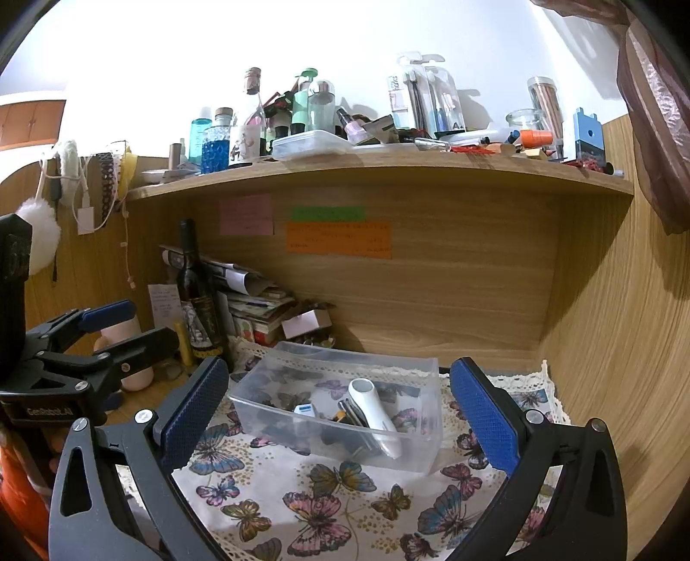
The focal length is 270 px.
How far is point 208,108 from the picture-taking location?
0.388 meters

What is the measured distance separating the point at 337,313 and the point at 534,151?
44.4 centimetres

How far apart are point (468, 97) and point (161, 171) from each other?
1.919ft

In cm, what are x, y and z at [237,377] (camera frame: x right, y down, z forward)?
(-17.8, 16.0, 42.9)

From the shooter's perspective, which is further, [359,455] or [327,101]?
[327,101]

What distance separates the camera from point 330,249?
1.648 ft

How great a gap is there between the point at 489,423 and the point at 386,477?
0.250 metres

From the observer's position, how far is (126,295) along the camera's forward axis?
40.1cm

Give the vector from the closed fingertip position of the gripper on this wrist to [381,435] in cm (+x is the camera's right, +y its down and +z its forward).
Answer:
(4.4, 11.8, 11.5)

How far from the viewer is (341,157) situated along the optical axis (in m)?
0.238

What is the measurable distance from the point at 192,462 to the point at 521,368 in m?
0.592

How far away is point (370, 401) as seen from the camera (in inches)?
13.66

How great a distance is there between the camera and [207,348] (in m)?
0.423

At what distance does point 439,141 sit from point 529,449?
25.5cm

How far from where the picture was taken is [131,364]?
0.101 m

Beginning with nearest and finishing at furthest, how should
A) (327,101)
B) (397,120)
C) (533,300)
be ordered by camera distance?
1. (327,101)
2. (397,120)
3. (533,300)

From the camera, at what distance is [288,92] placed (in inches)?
14.43

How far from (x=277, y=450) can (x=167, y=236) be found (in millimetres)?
479

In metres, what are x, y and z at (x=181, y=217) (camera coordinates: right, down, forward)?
(-0.362, -0.160, 0.527)

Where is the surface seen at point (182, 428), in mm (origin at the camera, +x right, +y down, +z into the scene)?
(-51, 46, 67)

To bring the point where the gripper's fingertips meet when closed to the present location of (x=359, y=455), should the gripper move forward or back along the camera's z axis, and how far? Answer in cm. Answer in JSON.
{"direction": "forward", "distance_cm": 13.7}

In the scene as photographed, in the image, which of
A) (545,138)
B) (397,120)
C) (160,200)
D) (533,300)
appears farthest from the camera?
(160,200)

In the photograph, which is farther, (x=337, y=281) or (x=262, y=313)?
(x=337, y=281)

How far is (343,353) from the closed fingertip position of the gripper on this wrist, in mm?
287

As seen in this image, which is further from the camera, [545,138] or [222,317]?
[222,317]

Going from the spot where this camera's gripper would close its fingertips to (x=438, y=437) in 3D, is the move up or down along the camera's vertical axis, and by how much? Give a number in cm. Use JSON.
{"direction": "down", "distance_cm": 11.9}

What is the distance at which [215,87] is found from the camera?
49.8cm
